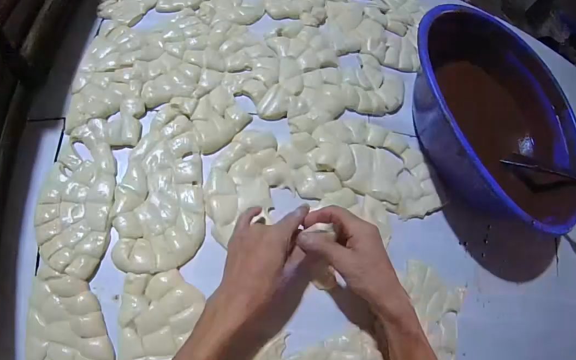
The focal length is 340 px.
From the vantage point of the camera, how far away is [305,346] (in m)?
0.40

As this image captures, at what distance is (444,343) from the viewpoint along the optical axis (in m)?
0.44

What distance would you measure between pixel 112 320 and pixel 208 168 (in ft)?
0.81

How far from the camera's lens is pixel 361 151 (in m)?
0.52

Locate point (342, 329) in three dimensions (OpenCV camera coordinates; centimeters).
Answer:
(7.9, 19.4, 41.2)

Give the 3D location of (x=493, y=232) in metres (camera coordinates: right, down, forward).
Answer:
(0.388, 0.076, 0.536)

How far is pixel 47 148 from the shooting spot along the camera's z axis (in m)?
0.44

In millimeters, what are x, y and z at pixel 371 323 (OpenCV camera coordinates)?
(121, 189, 422)

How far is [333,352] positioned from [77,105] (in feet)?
1.80

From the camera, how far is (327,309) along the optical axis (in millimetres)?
423

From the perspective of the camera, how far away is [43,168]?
0.42m

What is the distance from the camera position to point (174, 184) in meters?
0.45

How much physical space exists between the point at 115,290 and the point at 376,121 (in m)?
0.47

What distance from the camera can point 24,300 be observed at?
33.7 centimetres

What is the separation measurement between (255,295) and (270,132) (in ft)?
0.84

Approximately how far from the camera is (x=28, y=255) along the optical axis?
1.188 ft
